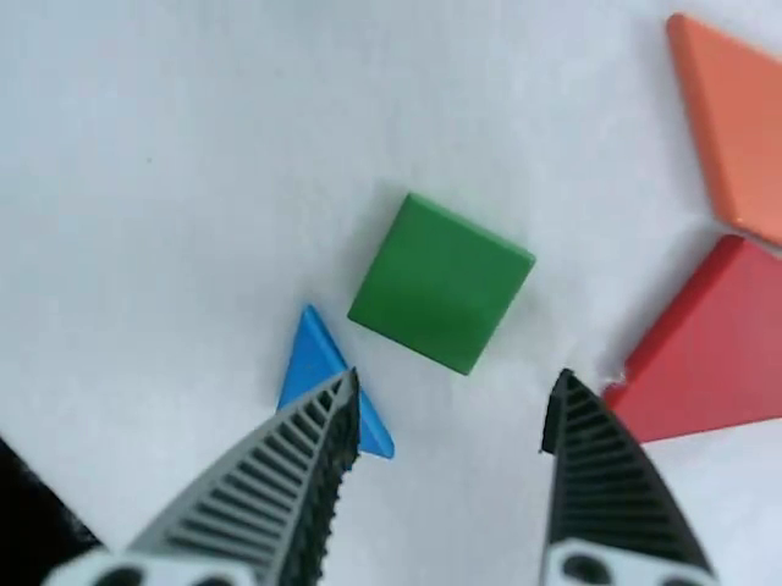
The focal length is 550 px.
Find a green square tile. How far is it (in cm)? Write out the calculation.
Pixel: (440, 285)
Opposite edges: (376, 253), (502, 317)
Apparent size = √((502 - 376)² + (317 - 253)²) = 141 px
True size ≈ 3.6 cm
Depth = focal length · true size / apparent size = 550 · 3.6 / 141 = 14.0 cm
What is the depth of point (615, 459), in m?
0.096
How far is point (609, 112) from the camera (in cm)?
13.4
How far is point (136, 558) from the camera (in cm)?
7.4
